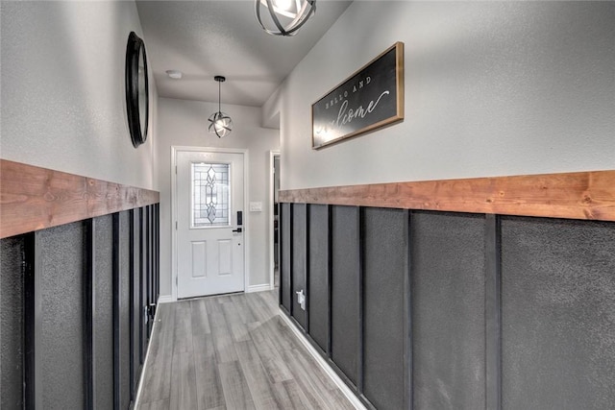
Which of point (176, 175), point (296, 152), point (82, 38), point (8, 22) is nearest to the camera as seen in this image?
point (8, 22)

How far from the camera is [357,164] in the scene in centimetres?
206

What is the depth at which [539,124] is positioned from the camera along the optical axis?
1000 millimetres

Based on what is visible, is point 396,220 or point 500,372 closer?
point 500,372

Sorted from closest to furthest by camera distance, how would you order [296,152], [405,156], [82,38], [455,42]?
[82,38] → [455,42] → [405,156] → [296,152]

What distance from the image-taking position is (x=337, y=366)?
2314mm

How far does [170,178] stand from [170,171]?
9 centimetres

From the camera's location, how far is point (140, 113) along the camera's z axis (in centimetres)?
217

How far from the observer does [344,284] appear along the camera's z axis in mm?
2215

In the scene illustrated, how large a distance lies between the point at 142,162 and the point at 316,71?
5.58ft

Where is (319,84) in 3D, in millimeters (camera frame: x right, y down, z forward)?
(104, -1041, 2668)

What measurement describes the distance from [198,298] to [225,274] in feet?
1.56

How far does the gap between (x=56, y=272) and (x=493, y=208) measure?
1.38 metres

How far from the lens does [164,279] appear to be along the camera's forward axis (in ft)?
13.6

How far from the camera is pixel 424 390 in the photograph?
4.82 feet

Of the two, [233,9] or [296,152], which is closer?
[233,9]

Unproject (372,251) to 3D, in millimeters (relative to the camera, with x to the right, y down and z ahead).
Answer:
(394, 280, 1868)

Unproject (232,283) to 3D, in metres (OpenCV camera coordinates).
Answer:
(-1.09, 1.14, 4.46)

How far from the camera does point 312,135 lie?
2754mm

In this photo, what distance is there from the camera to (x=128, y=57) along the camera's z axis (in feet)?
6.07

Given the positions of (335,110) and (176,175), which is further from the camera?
(176,175)

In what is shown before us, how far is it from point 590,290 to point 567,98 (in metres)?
0.57

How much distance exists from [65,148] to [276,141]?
12.6ft
